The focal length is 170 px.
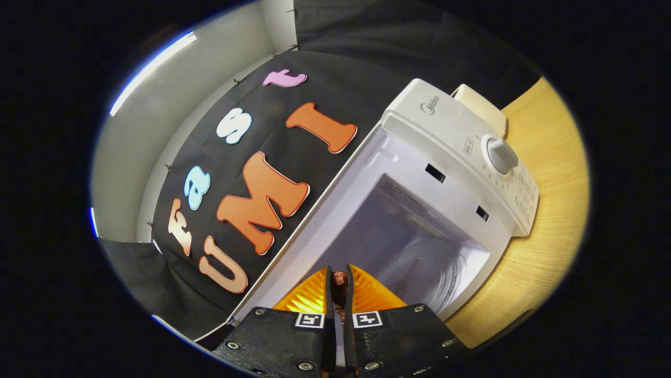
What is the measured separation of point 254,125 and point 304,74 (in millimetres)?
434

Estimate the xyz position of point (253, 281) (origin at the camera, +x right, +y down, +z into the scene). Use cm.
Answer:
(-36.2, 43.5, 56.2)

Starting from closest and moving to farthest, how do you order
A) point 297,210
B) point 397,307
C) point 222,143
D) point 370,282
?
point 397,307, point 370,282, point 297,210, point 222,143

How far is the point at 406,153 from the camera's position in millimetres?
132

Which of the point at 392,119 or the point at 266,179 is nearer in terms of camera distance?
the point at 392,119

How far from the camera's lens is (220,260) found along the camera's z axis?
0.571m

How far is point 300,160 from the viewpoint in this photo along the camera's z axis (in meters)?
0.603

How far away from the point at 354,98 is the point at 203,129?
87.7cm

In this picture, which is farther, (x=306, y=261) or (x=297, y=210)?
(x=297, y=210)

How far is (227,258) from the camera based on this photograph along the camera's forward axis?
0.569 m

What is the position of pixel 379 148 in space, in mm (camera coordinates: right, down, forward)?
(36, -43, 135)

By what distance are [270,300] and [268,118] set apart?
75.8 cm

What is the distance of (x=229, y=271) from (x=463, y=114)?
3.009ft

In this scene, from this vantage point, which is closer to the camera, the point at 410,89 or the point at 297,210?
the point at 410,89

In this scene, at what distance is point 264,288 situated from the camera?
12.4 cm

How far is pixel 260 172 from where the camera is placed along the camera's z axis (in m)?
0.594

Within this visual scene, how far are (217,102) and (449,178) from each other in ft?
4.050

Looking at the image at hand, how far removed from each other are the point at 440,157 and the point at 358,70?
0.888 m

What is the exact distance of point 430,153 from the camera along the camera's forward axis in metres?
0.123

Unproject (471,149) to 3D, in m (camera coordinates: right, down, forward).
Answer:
(0.115, -0.042, 0.105)

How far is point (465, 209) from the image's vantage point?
12.6cm

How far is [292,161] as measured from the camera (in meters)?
0.602

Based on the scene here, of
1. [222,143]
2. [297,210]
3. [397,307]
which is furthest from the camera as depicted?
[222,143]
